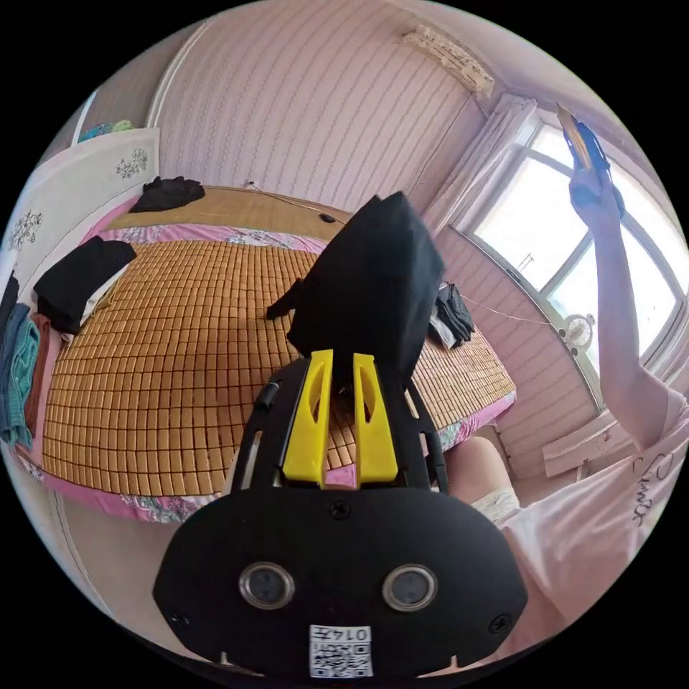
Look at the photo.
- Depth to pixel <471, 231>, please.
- Around 1.741 meters.
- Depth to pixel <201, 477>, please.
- Around 0.265 meters.
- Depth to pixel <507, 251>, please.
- Around 1.468 meters.
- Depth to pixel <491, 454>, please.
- Around 0.486 meters.
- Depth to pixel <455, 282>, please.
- Around 1.834 meters.
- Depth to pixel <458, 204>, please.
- Around 1.558 meters.
